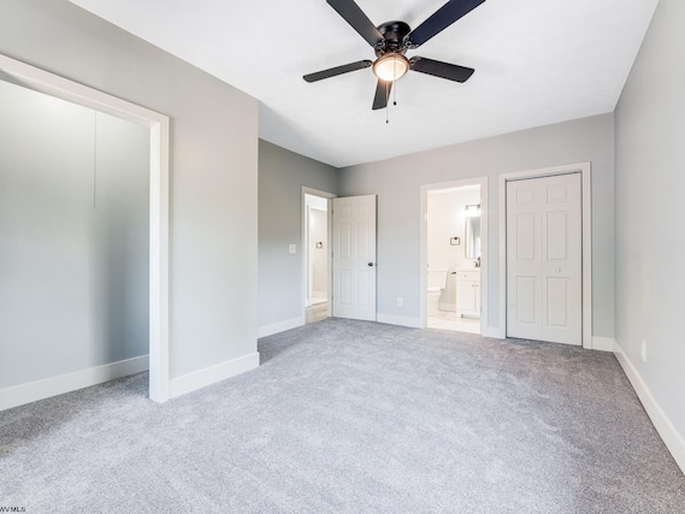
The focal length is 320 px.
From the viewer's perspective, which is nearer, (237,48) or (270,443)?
(270,443)

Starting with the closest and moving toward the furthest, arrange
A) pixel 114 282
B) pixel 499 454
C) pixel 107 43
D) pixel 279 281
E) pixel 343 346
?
pixel 499 454 → pixel 107 43 → pixel 114 282 → pixel 343 346 → pixel 279 281

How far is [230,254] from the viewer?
2.81 meters

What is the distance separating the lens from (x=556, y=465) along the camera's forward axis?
1.64 meters

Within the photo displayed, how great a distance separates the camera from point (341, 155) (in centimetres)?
488

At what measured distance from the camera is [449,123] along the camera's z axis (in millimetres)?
3688

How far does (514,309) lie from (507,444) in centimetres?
264

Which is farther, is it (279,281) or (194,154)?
(279,281)

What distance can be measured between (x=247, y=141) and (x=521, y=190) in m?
3.34

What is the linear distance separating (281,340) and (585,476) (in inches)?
123

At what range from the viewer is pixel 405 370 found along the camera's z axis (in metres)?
2.98

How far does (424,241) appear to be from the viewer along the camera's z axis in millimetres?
4684

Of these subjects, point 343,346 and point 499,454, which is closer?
point 499,454

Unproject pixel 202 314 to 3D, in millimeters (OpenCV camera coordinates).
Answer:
(-1165, 481, 2597)

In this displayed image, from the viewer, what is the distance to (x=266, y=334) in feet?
13.9

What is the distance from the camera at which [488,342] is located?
392cm

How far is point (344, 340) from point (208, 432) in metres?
2.28

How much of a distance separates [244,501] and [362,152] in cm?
432

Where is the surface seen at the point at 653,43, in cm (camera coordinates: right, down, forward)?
(198, -136, 209)

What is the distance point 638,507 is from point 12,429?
3.31 meters

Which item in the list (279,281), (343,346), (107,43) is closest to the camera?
(107,43)

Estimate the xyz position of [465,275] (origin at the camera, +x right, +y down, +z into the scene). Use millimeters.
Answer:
(2131, 315, 5603)

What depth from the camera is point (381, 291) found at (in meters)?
5.07
